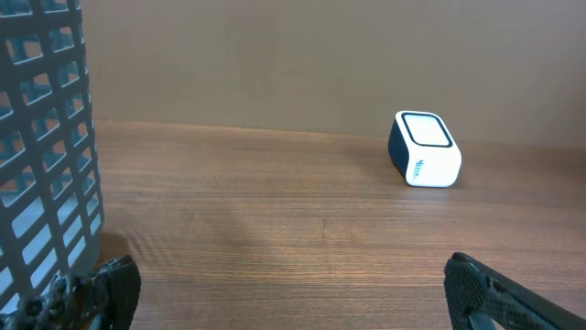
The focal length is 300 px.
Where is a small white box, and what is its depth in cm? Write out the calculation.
Location: (424, 151)
Endpoints: (388, 148), (458, 148)
Size in the image = 458 - 388 = 70 px
Physical size: about 11.3 cm
Depth = focal length * physical size / size in the image = 300 * 11.3 / 70 = 48.4 cm
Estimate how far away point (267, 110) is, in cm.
60.6
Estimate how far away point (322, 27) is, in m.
0.530
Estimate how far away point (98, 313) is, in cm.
7.6
